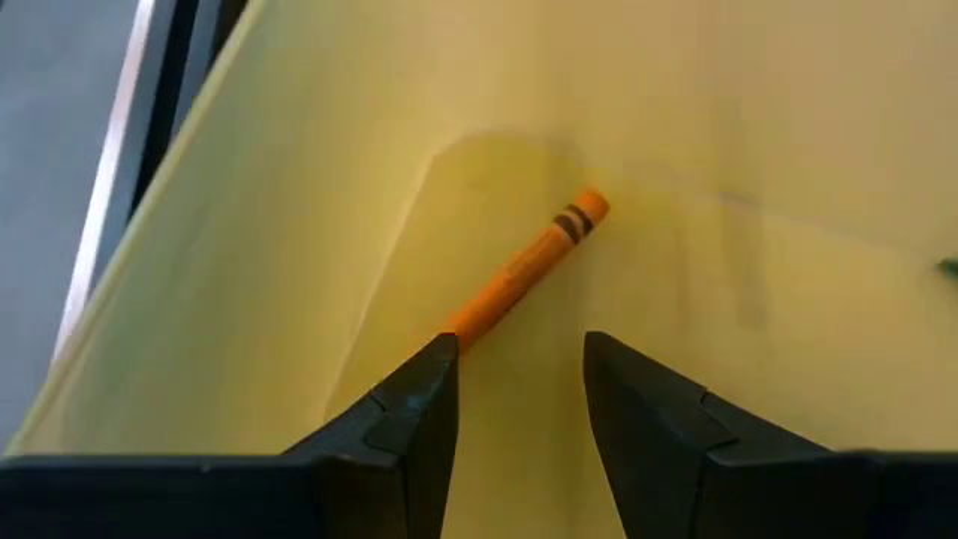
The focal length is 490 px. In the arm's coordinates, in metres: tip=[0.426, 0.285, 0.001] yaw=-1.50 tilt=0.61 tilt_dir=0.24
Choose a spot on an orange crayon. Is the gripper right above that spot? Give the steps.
Orange crayon: pixel (530, 264)
Spot straight below the gripper: (527, 358)
Error right in the image: about 0.001 m
Error up in the image: about 0.021 m
Image right, in the arm's axes = (cos(yaw), sin(yaw)) = (cos(-1.50), sin(-1.50)) = (0.071, -0.997)
Image up, in the arm's axes = (-sin(yaw), cos(yaw)) = (0.997, 0.071)
Move = error right * image right + error up * image up = 0.001 * (0.071, -0.997) + 0.021 * (0.997, 0.071) = (0.021, 0.000) m
Target = tip + move = (0.426, 0.285) + (0.021, 0.000) = (0.447, 0.285) m
Length of the move = sqrt(0.021^2 + 0.000^2) = 0.021 m
Lined up (within 0.02 m)? 0.021 >= 0.02, so no
